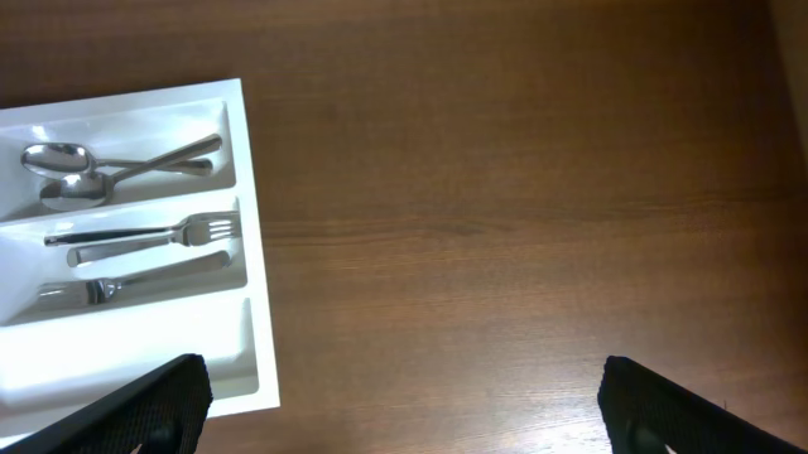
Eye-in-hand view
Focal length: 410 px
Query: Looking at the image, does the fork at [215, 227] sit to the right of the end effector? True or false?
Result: False.
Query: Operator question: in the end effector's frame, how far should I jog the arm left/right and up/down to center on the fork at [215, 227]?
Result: 205 mm to the left, 116 mm down.
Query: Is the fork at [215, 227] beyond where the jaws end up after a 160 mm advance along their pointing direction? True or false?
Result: True.
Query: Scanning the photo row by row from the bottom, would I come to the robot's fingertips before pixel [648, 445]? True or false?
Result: False.
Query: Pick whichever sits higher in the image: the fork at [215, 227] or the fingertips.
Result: The fork at [215, 227].
